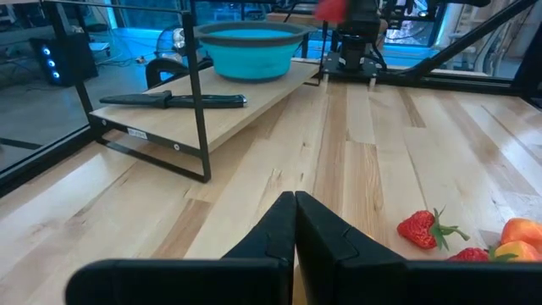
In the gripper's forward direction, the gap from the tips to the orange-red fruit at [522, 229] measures 10 cm.
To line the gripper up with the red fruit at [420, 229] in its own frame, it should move 12 cm to the right and 9 cm down.
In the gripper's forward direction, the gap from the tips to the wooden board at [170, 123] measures 25 cm.
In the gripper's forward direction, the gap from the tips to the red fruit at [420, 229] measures 11 cm.
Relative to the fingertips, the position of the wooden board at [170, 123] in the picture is higher.
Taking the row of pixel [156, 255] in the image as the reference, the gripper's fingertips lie above it.
